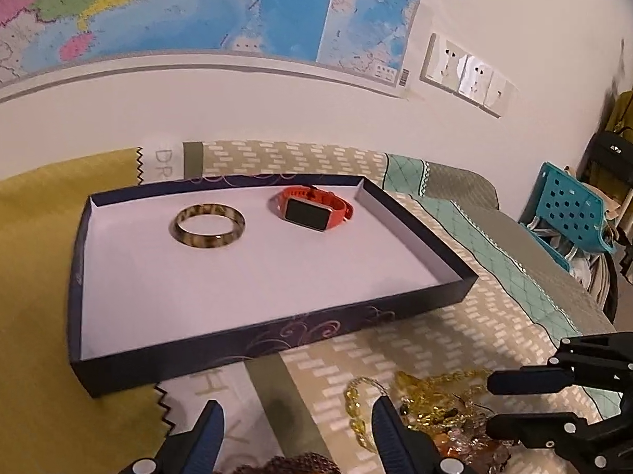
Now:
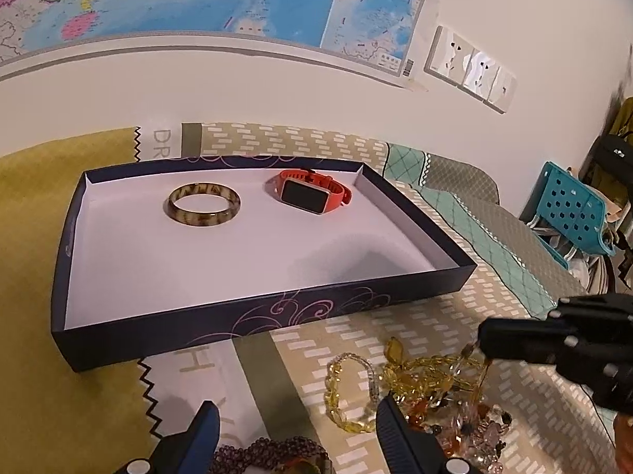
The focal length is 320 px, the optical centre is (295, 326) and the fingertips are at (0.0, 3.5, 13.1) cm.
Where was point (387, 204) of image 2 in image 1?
[389, 217]
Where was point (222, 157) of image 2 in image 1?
[225, 176]
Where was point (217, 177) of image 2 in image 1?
[221, 197]
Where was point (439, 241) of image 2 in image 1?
[441, 253]
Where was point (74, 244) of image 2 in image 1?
[84, 271]
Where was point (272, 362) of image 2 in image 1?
[283, 382]
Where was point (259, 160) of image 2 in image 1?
[261, 178]
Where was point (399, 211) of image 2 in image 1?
[401, 224]
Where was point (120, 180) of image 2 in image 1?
[126, 202]
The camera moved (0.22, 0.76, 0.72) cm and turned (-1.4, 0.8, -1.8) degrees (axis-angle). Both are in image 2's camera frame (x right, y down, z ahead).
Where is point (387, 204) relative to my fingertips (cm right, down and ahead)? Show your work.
Same point in image 1: (389, 217)
Lens distortion: too large to triangulate
Depth ≈ 31.2 cm
Right of the camera ≈ 9.8 cm
Down from the camera ≈ -12.9 cm
From the fingertips = (right, down, depth) - fingertips = (9.8, -12.9, 31.2) - (0.0, 3.5, 13.1) = (9.8, -16.4, 18.1) cm
Between the fingers? no
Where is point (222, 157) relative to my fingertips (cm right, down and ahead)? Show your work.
Same point in image 1: (225, 176)
Lens distortion: too large to triangulate
Depth ≈ 26.3 cm
Right of the camera ≈ -6.8 cm
Down from the camera ≈ -15.8 cm
From the fingertips = (right, down, depth) - fingertips = (-6.8, -15.8, 26.3) - (0.0, 3.5, 13.1) = (-6.8, -19.3, 13.2) cm
Between the fingers? no
